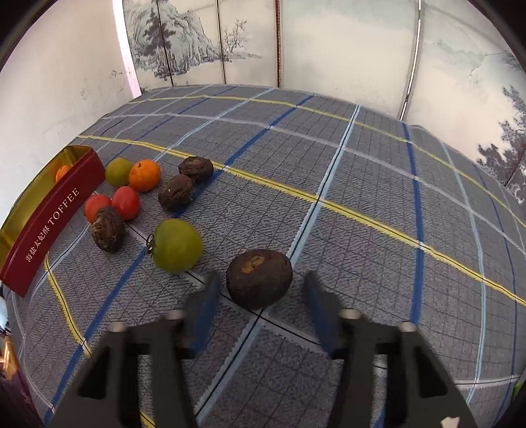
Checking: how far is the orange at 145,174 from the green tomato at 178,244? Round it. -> roughly 11 centimetres
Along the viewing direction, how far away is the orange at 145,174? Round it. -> About 18 centimetres from the camera.
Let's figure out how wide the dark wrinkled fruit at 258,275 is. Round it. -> I'd say 4 centimetres.
